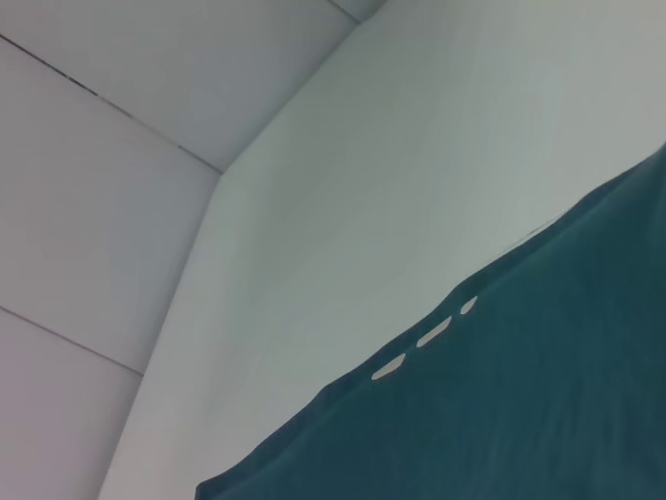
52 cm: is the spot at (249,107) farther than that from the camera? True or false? True.
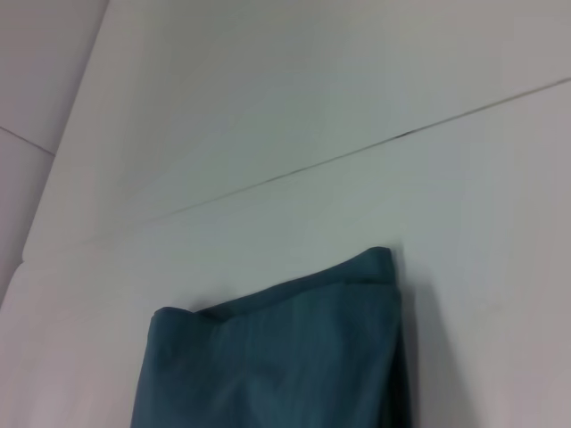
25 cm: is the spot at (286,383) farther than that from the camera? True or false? True.
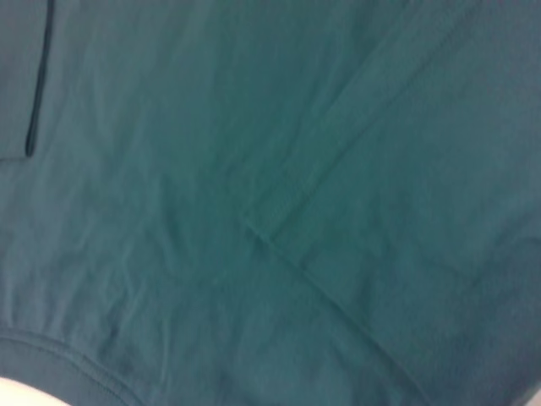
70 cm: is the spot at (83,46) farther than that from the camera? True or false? False.
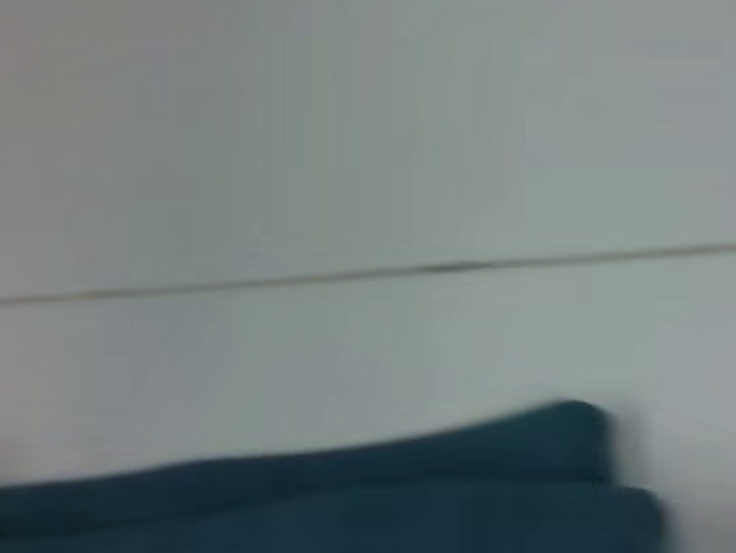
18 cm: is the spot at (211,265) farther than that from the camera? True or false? True.
